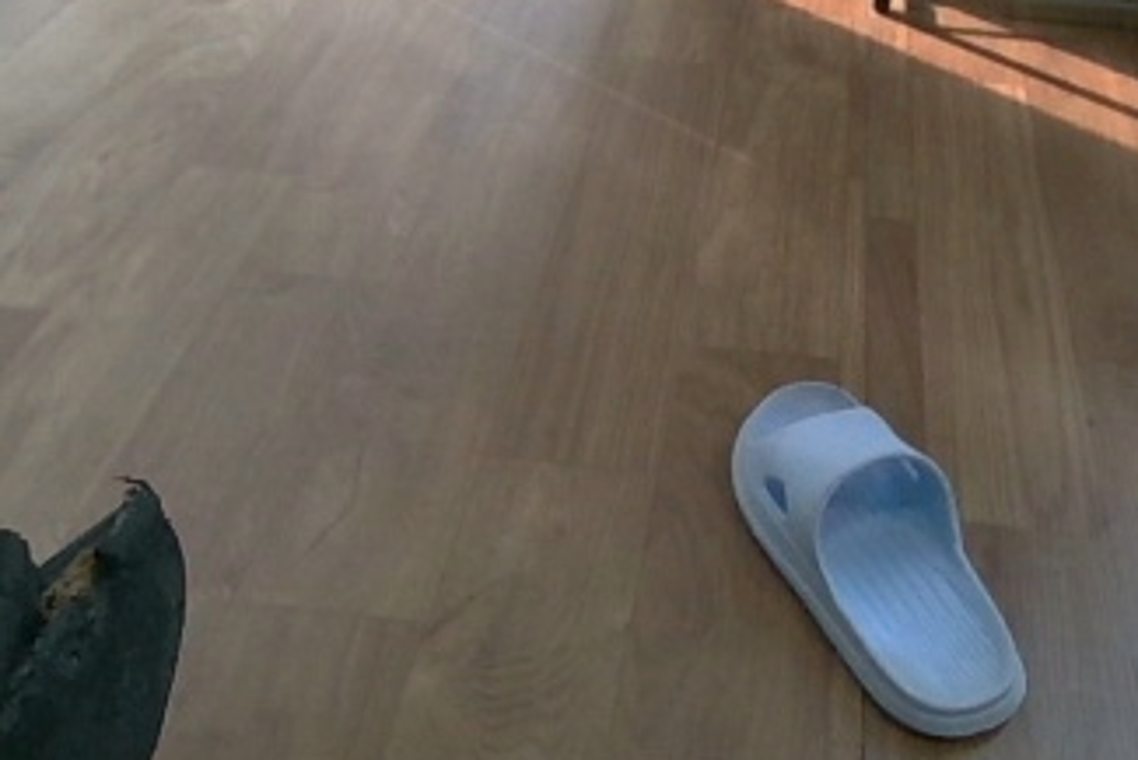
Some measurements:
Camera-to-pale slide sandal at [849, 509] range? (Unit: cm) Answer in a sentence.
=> It's 77.8 centimetres away.
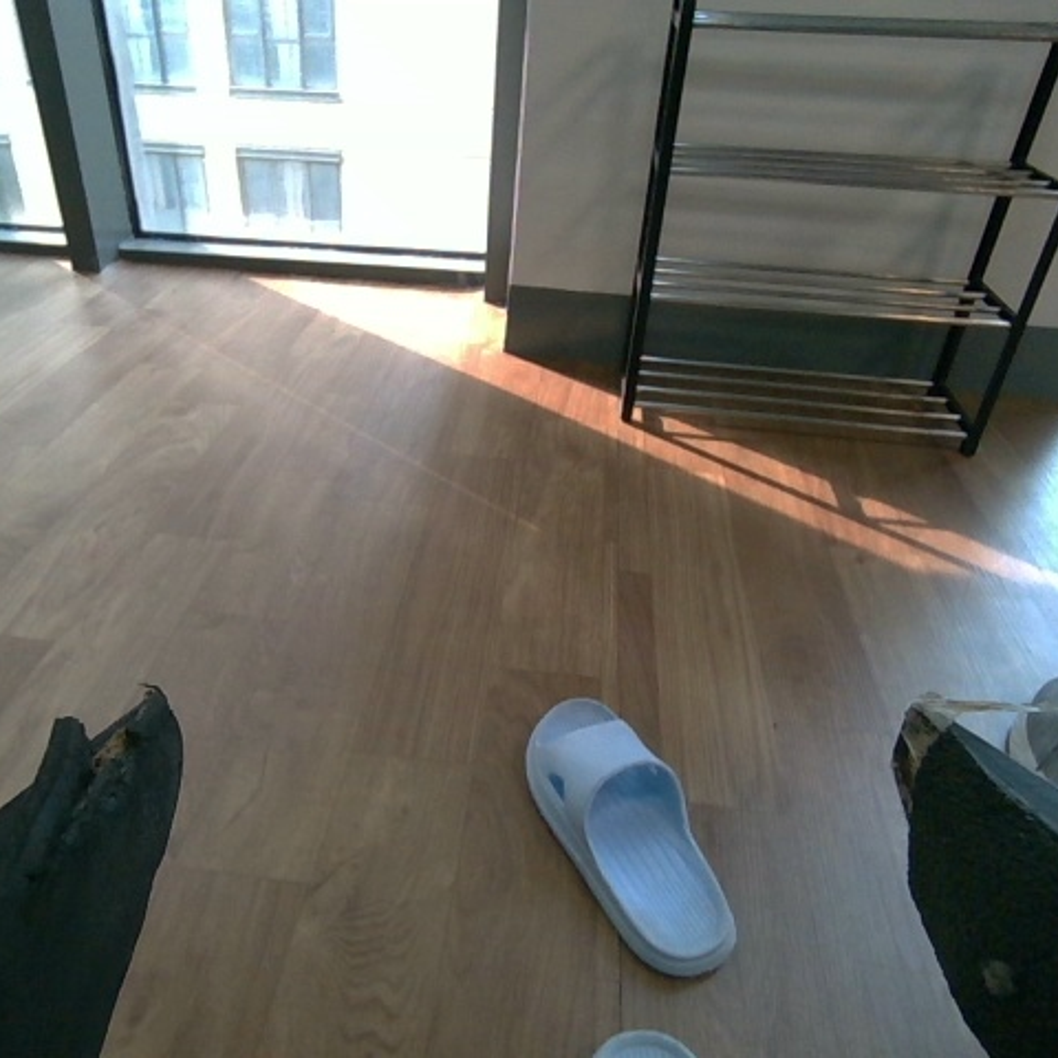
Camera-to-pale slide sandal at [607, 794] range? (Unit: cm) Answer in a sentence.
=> It's 66.6 centimetres away.
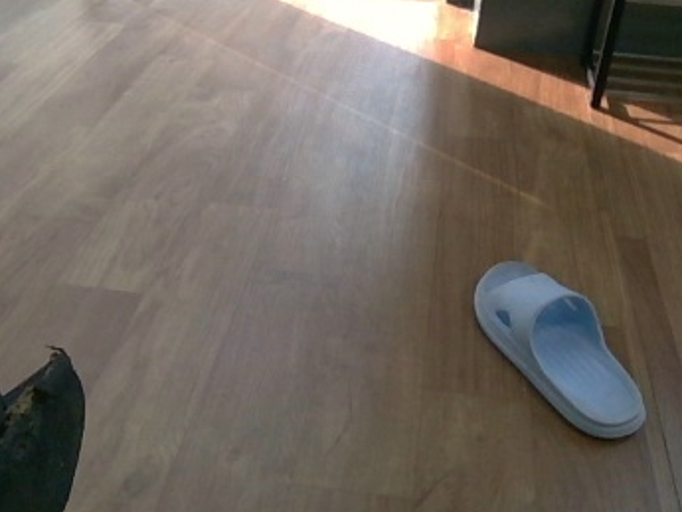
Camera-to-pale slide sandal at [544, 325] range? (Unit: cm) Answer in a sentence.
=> It's 83.6 centimetres away.
